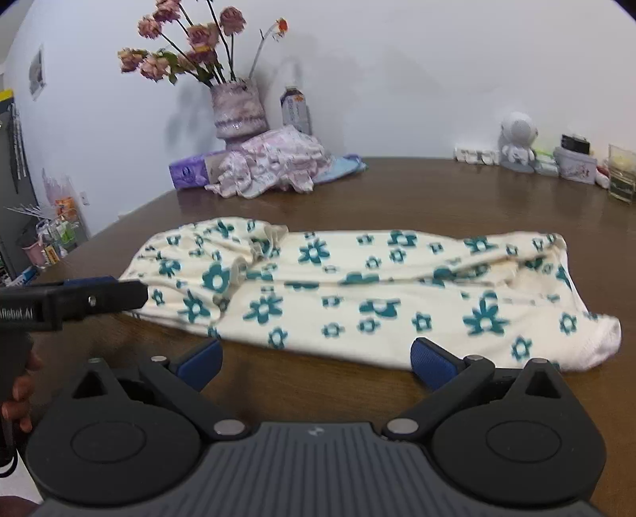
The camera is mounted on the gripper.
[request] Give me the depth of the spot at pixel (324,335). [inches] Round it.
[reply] That's 7 inches.
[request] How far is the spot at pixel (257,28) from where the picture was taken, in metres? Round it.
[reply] Approximately 0.60 metres.
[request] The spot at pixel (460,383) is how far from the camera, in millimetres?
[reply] 72 millimetres.
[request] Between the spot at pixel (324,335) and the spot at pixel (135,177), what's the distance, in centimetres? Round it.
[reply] Estimated: 126 centimetres.
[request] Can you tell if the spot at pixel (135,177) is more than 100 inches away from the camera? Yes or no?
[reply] no
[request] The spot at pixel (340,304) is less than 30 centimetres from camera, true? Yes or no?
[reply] yes
